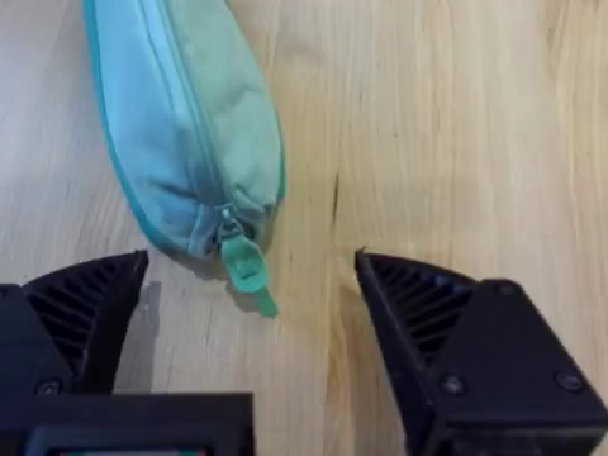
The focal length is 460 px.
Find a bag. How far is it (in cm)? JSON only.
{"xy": [189, 119], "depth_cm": 17.7}
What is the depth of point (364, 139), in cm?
27.8
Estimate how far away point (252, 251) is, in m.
0.21
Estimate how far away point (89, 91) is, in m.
0.28
